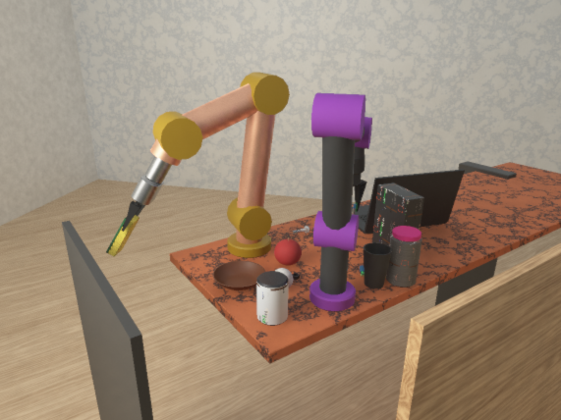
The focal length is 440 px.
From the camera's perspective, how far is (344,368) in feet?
7.292

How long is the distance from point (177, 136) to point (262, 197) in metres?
0.338

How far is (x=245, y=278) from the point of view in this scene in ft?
3.994

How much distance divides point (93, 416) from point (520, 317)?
1866 millimetres

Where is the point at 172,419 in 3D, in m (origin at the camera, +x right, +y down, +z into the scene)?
(-0.477, 0.926, 1.909)

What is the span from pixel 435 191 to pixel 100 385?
3.965 feet

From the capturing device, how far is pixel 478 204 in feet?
5.880

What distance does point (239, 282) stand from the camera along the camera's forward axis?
1.198m

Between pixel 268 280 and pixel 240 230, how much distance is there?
32.2 cm

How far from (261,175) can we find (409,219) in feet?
1.454

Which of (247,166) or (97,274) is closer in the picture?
(97,274)

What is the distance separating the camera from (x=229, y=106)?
1.161 metres

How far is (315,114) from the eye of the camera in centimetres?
85.7

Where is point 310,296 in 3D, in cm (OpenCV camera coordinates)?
(7.8, 22.2, 111.1)

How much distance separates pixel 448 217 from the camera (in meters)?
1.591

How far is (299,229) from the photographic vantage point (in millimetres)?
1545

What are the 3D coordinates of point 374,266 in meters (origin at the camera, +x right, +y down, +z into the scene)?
(0.248, 0.148, 1.147)

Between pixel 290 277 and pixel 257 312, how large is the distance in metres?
0.154

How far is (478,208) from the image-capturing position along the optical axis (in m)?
1.751
